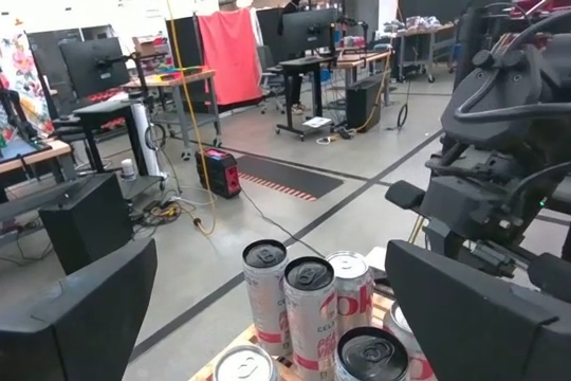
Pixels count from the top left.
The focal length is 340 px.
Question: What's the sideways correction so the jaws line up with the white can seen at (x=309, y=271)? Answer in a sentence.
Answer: To be in line with the white can seen at (x=309, y=271), the fingertips should slide 6.3 cm right.

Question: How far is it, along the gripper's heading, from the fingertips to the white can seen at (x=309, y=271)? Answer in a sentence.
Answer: The approach-axis offset between the TCP and the white can seen at (x=309, y=271) is 22.4 cm.

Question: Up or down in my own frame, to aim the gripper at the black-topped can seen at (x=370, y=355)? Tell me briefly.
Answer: Move the gripper down.

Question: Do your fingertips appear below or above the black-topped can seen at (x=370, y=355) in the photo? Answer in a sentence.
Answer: The fingertips appear above the black-topped can seen at (x=370, y=355) in the photo.

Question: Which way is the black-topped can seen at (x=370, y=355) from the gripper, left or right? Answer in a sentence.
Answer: From the hand's current position, the black-topped can seen at (x=370, y=355) is to the right.

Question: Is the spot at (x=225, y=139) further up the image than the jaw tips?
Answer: Yes.

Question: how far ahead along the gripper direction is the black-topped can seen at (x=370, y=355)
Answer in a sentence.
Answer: To be level with the black-topped can seen at (x=370, y=355), the gripper must still advance 11.3 cm.

